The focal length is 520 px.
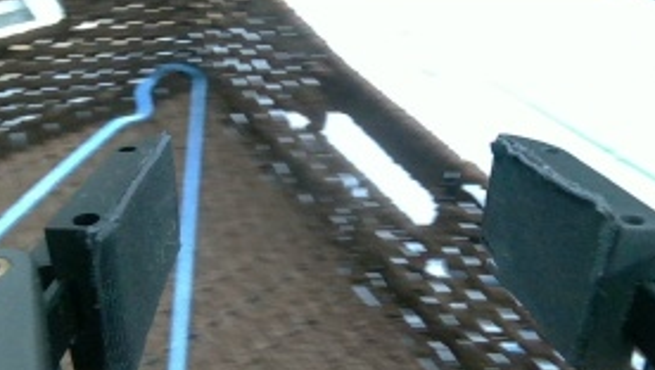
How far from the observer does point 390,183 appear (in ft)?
0.862

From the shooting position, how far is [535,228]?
0.101 meters

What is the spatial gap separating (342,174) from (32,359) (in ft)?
0.760

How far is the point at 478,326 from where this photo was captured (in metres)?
0.237

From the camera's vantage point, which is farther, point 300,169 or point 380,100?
point 300,169

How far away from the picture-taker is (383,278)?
28.5cm

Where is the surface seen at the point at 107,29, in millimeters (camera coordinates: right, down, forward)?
(-139, -98, 323)

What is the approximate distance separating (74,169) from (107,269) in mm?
268

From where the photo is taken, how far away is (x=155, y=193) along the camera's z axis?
99 mm

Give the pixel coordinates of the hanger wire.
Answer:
(183, 288)

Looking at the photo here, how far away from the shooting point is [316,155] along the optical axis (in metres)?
0.292

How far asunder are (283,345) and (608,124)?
0.345 meters

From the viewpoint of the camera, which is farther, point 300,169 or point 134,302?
point 300,169

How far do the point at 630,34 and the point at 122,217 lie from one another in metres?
0.611

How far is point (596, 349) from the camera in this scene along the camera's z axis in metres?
0.087

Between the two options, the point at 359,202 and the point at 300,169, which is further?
the point at 300,169

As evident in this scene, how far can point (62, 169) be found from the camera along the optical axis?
12.25 inches

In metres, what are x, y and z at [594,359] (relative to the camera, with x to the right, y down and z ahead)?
(0.045, 0.030, 0.088)
